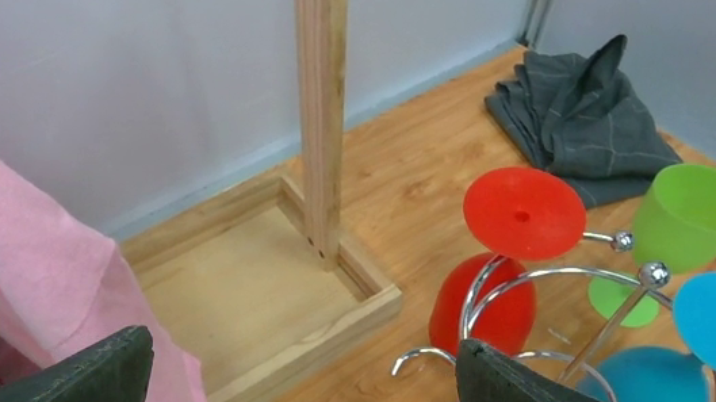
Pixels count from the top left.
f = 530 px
In this image, the pink cloth seen at (0, 247) sits on the gripper's left.
Depth-wise, along the approach, the pink cloth seen at (0, 247) lies in front of the fingers by 0.04 m.
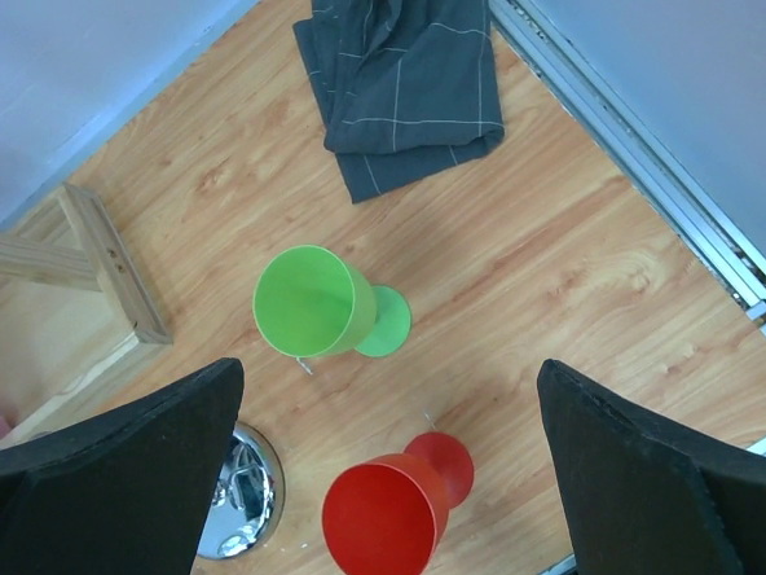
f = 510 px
Depth-wise, along the approach, the dark cloth seen at (401, 70) lies in front of the fingers by 0.42 m.
